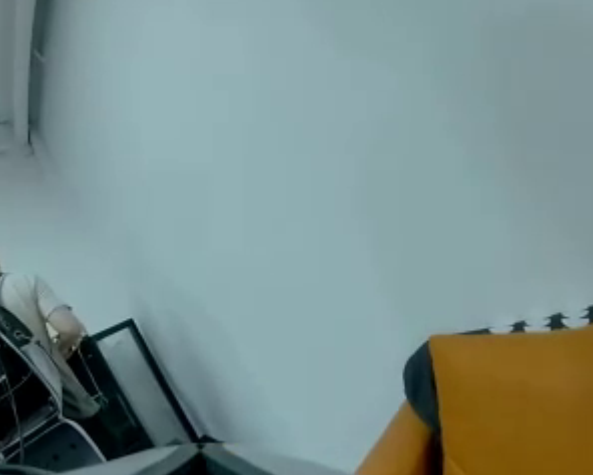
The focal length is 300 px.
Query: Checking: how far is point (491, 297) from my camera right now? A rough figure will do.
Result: ~0.56 m
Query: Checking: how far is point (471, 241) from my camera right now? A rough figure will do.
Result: ~0.56 m
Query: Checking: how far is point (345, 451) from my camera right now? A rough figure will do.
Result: ~1.00 m
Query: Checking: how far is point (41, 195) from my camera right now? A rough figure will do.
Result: ~1.79 m
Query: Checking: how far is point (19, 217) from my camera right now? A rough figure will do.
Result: ~1.62 m
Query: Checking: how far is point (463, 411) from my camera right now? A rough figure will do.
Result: ~0.42 m
